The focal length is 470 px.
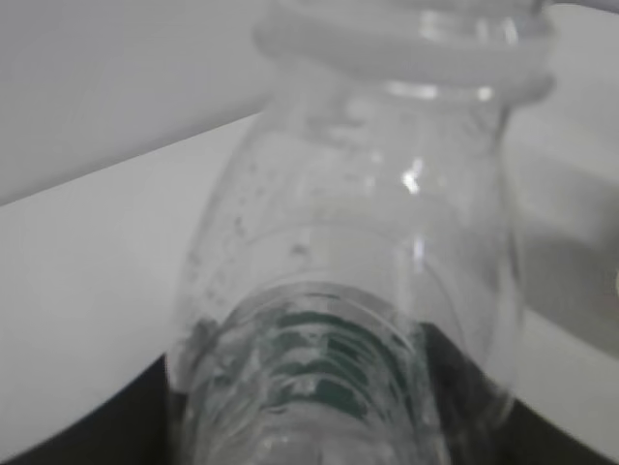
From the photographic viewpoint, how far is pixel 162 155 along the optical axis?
1.278 ft

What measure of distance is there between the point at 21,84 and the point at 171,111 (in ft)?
0.36

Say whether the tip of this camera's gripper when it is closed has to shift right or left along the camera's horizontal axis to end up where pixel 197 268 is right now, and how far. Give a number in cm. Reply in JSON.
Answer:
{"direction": "left", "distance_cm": 6.6}

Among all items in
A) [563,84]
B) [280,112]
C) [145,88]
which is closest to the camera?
[145,88]

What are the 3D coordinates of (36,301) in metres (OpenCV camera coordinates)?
(-0.151, 0.047, 0.266)

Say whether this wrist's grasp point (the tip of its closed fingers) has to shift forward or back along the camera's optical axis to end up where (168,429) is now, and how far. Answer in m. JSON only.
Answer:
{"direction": "back", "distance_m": 0.042}

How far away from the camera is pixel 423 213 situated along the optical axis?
0.32 metres

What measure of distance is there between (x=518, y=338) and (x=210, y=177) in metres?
0.24

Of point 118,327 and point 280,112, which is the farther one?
point 280,112

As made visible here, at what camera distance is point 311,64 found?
0.45 metres

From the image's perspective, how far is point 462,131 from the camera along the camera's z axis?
41.7cm

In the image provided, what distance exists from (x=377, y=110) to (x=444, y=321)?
0.832 feet

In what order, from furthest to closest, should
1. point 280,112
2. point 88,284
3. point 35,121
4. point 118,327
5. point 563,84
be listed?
point 563,84 → point 280,112 → point 35,121 → point 88,284 → point 118,327

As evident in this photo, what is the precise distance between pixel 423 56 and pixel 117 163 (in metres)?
0.33

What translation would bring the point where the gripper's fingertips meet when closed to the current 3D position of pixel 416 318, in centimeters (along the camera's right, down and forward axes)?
(5.3, 2.1, 12.6)

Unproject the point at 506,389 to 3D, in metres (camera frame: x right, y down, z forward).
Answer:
(0.089, 0.078, 0.216)

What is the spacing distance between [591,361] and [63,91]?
0.36m

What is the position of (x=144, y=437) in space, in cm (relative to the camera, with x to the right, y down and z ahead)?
(-2.4, 3.2, 7.0)

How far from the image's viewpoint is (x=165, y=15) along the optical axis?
0.35m

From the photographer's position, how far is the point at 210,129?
1.419 feet

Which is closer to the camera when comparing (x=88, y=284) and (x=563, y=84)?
(x=88, y=284)

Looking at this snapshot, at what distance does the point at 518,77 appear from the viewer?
1.632 feet

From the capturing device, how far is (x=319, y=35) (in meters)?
0.45

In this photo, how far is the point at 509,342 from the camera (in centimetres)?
23.7

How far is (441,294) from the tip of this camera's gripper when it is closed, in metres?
0.16

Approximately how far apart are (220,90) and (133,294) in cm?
21.5

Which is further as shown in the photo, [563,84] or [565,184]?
[563,84]
